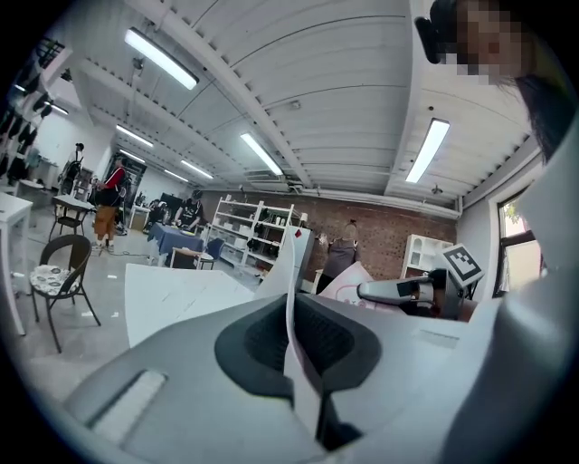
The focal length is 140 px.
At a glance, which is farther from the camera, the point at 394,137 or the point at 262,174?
the point at 262,174

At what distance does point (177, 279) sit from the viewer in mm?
623

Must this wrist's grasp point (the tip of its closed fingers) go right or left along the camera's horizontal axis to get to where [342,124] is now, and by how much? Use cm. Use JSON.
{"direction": "right", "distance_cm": 72.3}

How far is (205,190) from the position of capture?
5.725 m

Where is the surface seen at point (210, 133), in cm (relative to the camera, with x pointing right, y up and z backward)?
(-172.3, 208.0, -233.3)

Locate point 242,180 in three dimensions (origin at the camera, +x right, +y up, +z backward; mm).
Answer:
(-1716, 1752, -4546)

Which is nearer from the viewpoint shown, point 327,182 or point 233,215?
point 327,182

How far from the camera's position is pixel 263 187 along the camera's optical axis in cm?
408.9

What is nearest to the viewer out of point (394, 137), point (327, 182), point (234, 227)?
point (394, 137)

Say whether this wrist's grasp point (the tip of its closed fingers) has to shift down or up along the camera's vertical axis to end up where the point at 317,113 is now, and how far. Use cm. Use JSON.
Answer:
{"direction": "up", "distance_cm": 163.7}

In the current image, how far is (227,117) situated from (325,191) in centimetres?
251.1

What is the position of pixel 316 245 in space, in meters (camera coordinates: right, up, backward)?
(0.630, -0.368, -3.278)

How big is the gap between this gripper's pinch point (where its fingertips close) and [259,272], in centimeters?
332.4

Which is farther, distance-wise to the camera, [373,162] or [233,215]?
[233,215]

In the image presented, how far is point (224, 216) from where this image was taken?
4441 millimetres

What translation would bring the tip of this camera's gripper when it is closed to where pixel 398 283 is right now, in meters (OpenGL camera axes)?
(0.134, -0.016, -0.035)

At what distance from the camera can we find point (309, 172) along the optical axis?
307.4 cm

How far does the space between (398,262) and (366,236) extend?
890 millimetres

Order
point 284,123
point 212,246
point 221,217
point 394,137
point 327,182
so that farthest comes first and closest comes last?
1. point 221,217
2. point 327,182
3. point 212,246
4. point 284,123
5. point 394,137

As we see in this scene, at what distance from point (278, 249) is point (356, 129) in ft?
8.759

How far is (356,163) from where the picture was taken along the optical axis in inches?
89.63

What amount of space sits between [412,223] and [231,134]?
4.314 meters

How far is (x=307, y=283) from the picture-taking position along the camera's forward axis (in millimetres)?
3154

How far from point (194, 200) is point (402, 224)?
4406 mm

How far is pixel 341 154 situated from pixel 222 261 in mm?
4037

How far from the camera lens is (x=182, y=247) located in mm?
1653

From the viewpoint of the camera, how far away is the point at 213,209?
5.260m
